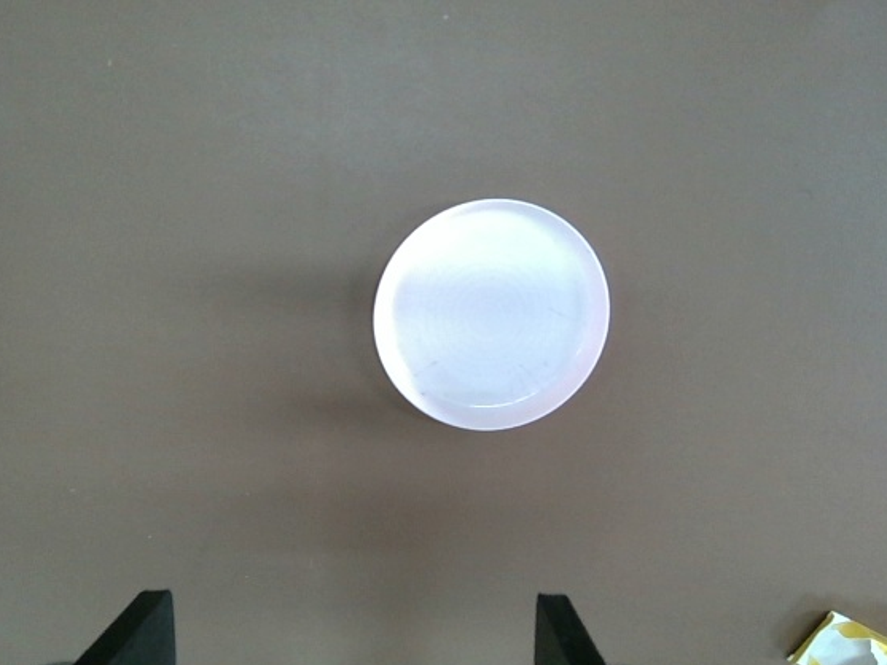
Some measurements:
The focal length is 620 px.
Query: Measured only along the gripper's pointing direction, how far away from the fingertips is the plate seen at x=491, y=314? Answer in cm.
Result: 34
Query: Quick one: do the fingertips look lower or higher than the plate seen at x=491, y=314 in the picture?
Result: lower
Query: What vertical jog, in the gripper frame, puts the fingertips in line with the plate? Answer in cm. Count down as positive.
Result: -8
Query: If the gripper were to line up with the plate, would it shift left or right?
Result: right
